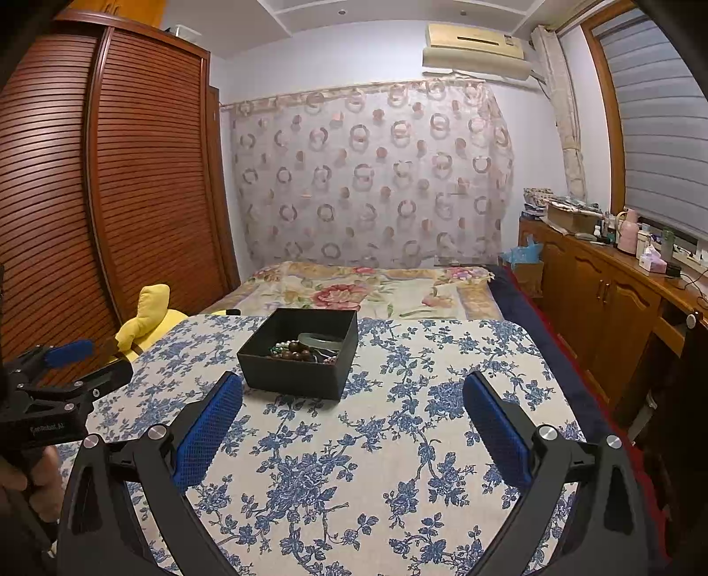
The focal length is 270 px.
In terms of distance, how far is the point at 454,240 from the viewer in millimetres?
2062

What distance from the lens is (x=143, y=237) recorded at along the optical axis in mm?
813

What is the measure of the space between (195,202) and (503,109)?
89.91 inches

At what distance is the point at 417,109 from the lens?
1.684 m

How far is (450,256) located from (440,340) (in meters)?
1.893

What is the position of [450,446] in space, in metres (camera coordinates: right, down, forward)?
(0.097, 0.146, 0.230)

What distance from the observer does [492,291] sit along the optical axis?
3.820 ft

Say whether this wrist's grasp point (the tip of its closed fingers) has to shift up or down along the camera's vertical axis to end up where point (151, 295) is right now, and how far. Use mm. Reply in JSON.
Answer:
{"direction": "up", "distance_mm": 47}

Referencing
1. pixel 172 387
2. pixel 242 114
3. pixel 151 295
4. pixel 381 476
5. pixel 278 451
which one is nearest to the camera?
pixel 381 476

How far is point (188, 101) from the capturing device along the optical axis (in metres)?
0.890

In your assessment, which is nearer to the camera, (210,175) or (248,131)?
(210,175)

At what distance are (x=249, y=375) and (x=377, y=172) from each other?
1981 millimetres

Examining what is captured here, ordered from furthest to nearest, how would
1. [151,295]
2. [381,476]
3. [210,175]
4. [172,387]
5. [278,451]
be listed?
[210,175] > [151,295] > [172,387] > [278,451] > [381,476]

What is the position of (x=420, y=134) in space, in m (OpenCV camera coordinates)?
(0.518, -1.254, 1.773)

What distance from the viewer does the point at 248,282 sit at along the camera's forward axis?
4.679ft

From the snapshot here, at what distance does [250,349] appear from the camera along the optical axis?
1.105 ft

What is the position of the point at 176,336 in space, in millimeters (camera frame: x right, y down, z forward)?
(-357, 75, 467)

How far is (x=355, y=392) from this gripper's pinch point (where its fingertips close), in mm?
205

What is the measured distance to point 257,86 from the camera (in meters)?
1.735

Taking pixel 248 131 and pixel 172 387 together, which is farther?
pixel 248 131

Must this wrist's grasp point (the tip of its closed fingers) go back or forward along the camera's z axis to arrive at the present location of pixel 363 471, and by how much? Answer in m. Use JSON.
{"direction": "forward", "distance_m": 0.088}

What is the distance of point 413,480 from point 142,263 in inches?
43.32

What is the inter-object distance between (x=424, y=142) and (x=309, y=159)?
3.017ft

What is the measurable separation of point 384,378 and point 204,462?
0.941ft

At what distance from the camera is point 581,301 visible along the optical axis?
113.0cm

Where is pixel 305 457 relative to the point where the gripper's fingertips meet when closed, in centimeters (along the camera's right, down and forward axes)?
(-4.8, 12.0, 10.6)

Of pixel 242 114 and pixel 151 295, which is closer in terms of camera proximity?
pixel 151 295
